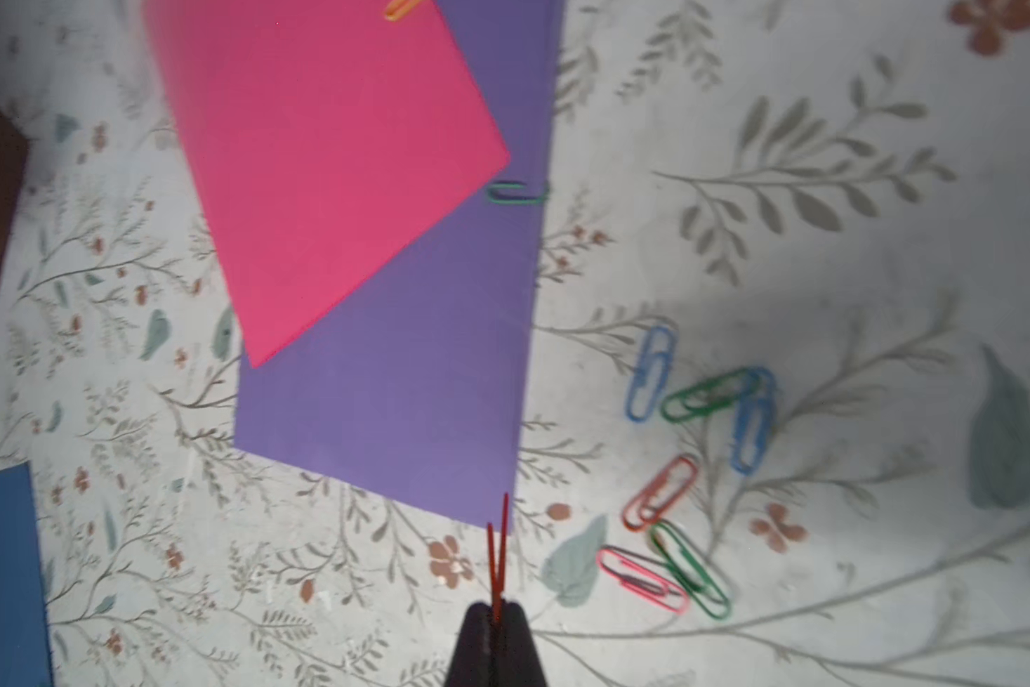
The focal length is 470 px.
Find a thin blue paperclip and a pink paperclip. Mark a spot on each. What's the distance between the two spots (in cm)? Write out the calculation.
Thin blue paperclip: pixel (650, 360), depth ~ 14.3 cm
Pink paperclip: pixel (645, 506), depth ~ 14.4 cm
Offset across the image ~ 4.2 cm
Depth offset = 14.4 - 14.3 = 0.1 cm
Straight-line distance = sqrt(offset across the image**2 + depth offset**2) = sqrt(4.2**2 + 0.1**2) = 4.2 cm
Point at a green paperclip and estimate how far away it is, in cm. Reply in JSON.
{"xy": [701, 397], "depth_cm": 13.7}
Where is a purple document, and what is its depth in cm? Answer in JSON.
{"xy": [388, 400], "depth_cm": 18.9}
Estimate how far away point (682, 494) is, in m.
0.14
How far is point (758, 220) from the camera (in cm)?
12.9
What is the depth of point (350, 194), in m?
0.20
